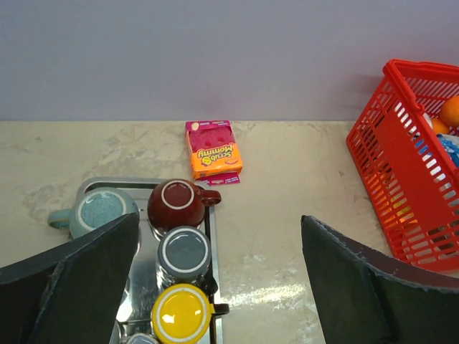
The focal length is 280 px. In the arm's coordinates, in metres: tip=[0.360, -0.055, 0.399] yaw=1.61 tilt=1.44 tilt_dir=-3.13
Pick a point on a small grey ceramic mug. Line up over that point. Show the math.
Small grey ceramic mug: pixel (101, 206)
Where the gripper would land: (182, 309)
Gap right in the picture ~ -0.142 m
Gap up in the picture ~ 0.146 m
Picture right, in the arm's axes = (cos(yaw), sin(yaw)) = (cos(1.61), sin(1.61)) = (-0.039, 0.999)
Picture up, in the arm's axes = (-sin(yaw), cos(yaw)) = (-0.999, -0.039)
Move = gap right * picture right + gap up * picture up = -0.142 * (-0.039, 0.999) + 0.146 * (-0.999, -0.039) = (-0.140, -0.148) m
Target = tip + move = (0.360, -0.055) + (-0.140, -0.148) = (0.220, -0.203) m
Length of the move = sqrt((-0.140)**2 + (-0.148)**2) = 0.204 m
Already lined up (within 0.02 m)? 0.204 >= 0.02, so no
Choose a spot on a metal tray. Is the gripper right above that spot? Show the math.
Metal tray: pixel (140, 290)
Where the gripper would land: (182, 309)
Gap right in the picture ~ -0.069 m
Gap up in the picture ~ 0.039 m
Picture right, in the arm's axes = (cos(yaw), sin(yaw)) = (cos(1.61), sin(1.61)) = (-0.039, 0.999)
Picture up, in the arm's axes = (-sin(yaw), cos(yaw)) = (-0.999, -0.039)
Move = gap right * picture right + gap up * picture up = -0.069 * (-0.039, 0.999) + 0.039 * (-0.999, -0.039) = (-0.036, -0.070) m
Target = tip + move = (0.360, -0.055) + (-0.036, -0.070) = (0.324, -0.125) m
Length of the move = sqrt((-0.036)**2 + (-0.070)**2) = 0.079 m
Lined up (within 0.02 m)? 0.079 >= 0.02, so no
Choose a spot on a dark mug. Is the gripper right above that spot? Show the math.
Dark mug: pixel (177, 203)
Where the gripper would land: (182, 309)
Gap right in the picture ~ -0.024 m
Gap up in the picture ~ 0.164 m
Picture right, in the arm's axes = (cos(yaw), sin(yaw)) = (cos(1.61), sin(1.61)) = (-0.039, 0.999)
Picture up, in the arm's axes = (-sin(yaw), cos(yaw)) = (-0.999, -0.039)
Move = gap right * picture right + gap up * picture up = -0.024 * (-0.039, 0.999) + 0.164 * (-0.999, -0.039) = (-0.163, -0.030) m
Target = tip + move = (0.360, -0.055) + (-0.163, -0.030) = (0.197, -0.085) m
Length of the move = sqrt((-0.163)**2 + (-0.030)**2) = 0.166 m
Lined up (within 0.02 m)? 0.166 >= 0.02, so no
